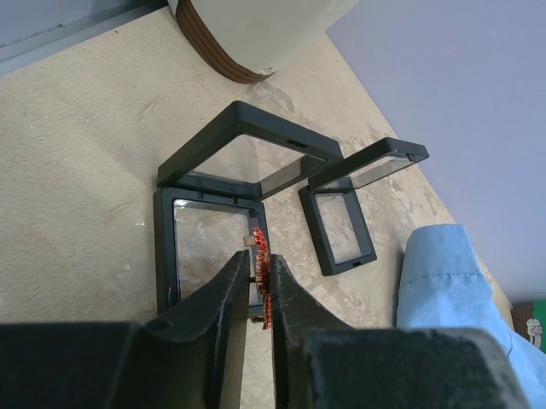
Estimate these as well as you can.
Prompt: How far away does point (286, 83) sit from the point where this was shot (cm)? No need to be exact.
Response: 29 cm

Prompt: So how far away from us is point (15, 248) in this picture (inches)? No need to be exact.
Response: 5 in

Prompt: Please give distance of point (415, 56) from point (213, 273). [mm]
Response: 353 mm

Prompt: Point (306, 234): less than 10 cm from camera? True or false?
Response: false

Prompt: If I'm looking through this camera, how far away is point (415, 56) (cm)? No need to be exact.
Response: 38 cm

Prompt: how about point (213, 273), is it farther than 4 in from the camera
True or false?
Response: true

